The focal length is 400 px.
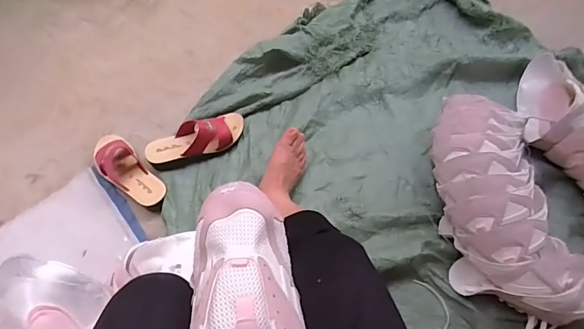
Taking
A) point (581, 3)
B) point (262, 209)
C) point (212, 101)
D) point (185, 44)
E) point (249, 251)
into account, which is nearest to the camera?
point (249, 251)

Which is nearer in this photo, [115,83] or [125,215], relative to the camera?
[125,215]

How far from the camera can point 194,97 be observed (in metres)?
0.98

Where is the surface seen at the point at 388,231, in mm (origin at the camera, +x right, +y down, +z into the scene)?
(199, 138, 813)

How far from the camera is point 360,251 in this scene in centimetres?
44.1

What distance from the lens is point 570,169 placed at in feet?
2.69

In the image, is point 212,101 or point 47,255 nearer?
point 47,255

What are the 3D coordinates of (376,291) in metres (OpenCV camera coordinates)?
(0.090, 0.135, 0.421)

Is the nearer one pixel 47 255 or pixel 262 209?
pixel 262 209

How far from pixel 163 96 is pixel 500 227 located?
0.80m

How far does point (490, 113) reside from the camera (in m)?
0.76

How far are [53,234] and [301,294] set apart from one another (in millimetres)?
638

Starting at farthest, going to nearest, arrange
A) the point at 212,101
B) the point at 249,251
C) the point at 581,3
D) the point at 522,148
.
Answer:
1. the point at 581,3
2. the point at 212,101
3. the point at 522,148
4. the point at 249,251

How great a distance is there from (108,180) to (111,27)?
517 millimetres

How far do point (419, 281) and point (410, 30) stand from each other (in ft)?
2.21

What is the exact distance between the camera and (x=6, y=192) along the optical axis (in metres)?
0.86

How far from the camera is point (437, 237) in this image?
0.80 m

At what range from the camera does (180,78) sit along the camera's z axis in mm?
1020

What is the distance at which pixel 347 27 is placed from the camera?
106.1 centimetres

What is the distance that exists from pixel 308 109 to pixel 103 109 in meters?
0.50

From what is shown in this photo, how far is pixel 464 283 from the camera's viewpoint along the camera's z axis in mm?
758

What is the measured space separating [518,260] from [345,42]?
65.4 cm

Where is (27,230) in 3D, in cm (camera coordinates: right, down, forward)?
(-54.9, 13.8, 82.1)
